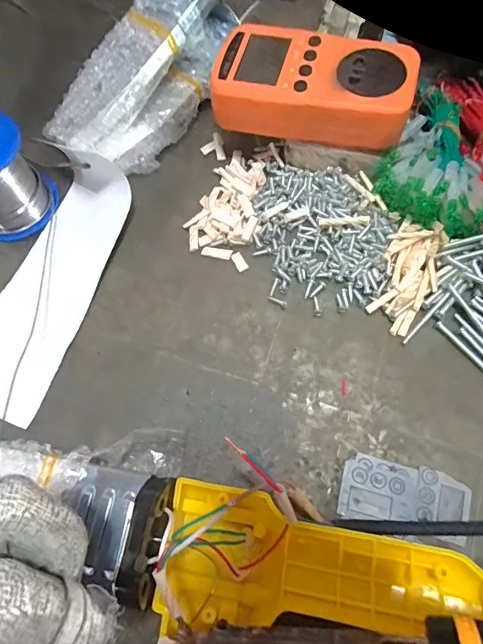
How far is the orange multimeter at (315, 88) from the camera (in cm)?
27.6
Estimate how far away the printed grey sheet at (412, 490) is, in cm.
23.2
